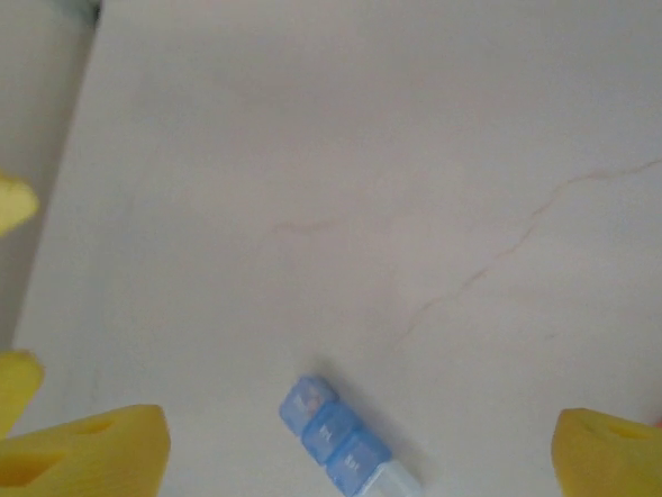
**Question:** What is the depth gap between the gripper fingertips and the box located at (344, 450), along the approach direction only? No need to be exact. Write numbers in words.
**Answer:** sixteen centimetres

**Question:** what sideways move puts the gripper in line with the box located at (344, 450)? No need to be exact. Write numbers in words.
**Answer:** left: one centimetre

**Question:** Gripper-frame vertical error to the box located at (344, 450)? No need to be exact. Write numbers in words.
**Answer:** down: nineteen centimetres

